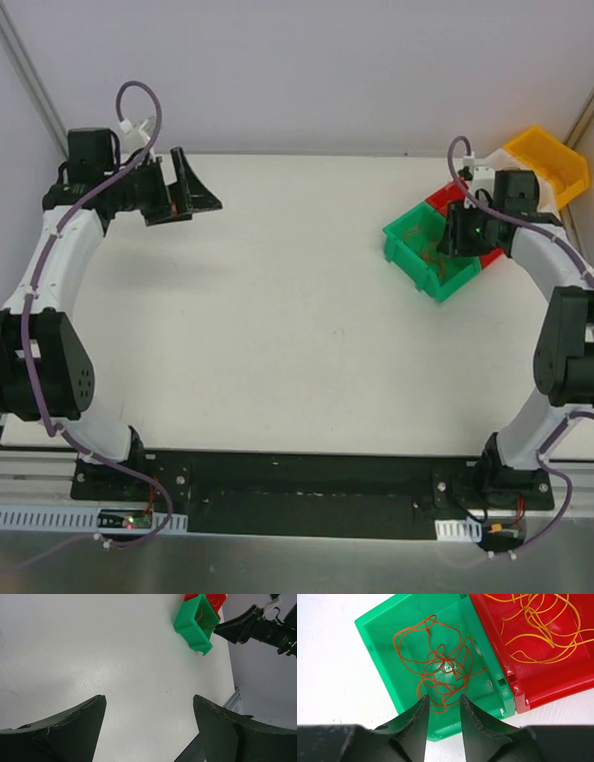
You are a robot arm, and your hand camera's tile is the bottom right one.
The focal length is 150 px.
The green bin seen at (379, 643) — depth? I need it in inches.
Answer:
6.9 inches
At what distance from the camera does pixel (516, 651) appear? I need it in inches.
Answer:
7.9 inches
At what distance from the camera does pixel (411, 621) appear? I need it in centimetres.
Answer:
20.4 centimetres
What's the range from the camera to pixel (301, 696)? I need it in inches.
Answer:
11.9 inches
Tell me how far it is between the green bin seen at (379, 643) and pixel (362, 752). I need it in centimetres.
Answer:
16.3 centimetres
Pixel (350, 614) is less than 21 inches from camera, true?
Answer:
Yes
